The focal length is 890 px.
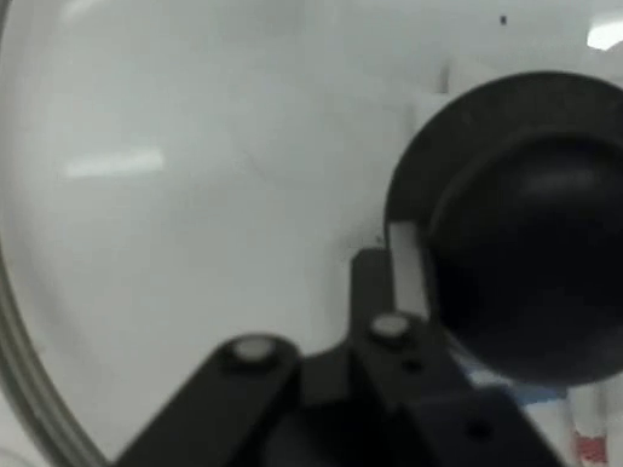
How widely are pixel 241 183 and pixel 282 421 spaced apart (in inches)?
5.29

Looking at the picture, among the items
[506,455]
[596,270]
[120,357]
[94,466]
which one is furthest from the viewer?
[120,357]

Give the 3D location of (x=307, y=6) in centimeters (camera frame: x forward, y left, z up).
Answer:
(22.2, 0.1, 5.7)

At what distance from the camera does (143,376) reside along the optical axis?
26.4 centimetres

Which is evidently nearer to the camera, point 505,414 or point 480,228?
point 505,414

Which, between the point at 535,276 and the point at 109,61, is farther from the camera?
the point at 109,61

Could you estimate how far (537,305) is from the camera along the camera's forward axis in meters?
0.153

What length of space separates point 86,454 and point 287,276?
7.0 centimetres

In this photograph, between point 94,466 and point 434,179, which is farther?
point 94,466

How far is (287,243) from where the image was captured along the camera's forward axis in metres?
0.247

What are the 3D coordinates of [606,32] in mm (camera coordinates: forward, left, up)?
(225, -77, 53)

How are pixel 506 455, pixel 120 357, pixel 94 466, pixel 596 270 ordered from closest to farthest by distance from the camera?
pixel 506 455
pixel 596 270
pixel 94 466
pixel 120 357

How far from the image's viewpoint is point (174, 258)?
0.818 ft

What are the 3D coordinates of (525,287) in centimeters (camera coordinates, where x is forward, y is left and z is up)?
(15.2, -3.7, -0.9)

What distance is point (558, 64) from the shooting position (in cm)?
22.8

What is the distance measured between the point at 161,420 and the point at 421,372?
0.033 meters

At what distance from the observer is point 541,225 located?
0.148 m

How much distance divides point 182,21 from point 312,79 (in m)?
0.036

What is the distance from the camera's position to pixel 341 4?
222 millimetres

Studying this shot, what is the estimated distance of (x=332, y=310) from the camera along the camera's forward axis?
10.08 inches

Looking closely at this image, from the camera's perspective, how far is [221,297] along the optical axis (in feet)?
0.834

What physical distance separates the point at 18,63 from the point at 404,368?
15.3cm

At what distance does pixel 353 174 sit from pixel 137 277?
0.219 feet
